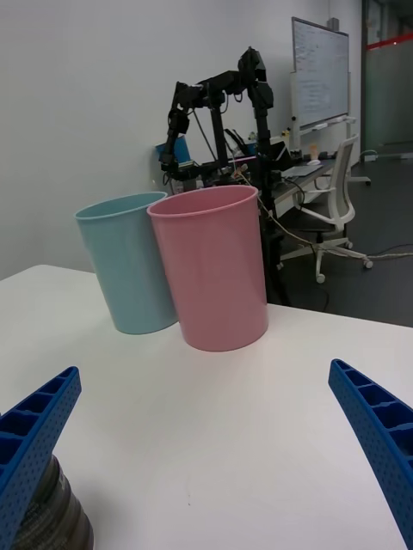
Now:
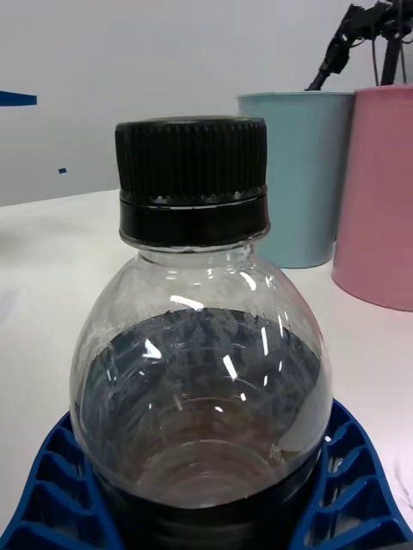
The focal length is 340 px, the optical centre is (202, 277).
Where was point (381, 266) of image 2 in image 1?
[199, 326]
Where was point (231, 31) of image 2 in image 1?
[96, 96]
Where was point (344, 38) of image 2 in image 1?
[180, 108]
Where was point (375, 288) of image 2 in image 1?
[202, 340]
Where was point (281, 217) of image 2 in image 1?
[131, 299]
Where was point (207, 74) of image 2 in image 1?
[83, 137]
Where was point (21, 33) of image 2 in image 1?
out of view
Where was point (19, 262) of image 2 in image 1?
out of view
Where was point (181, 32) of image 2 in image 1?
[47, 107]
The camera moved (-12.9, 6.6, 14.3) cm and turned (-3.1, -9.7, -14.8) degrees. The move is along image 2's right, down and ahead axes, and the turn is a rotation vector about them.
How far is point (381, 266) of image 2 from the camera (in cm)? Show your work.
In image 1: (199, 326)
Lens distortion: small
Corrected for the turn = (199, 326) rotated by (3.1, 9.7, 14.8) degrees = (246, 313)
Parallax in x = 246 - 381 = -135 px
Pixels from centre = 246 - 202 = 44 px
Depth = (focal length * move right - pixels from centre * move ahead) / parallax = (340 * (-12.9) - 44 * 14.3) / (-135) = (-4386 - 629.2) / (-135) = -5015.2 / (-135) = 37.1 cm
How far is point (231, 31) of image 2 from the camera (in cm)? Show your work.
In image 1: (96, 96)
Lens distortion: too large to triangulate
Depth ≈ 160.4 cm
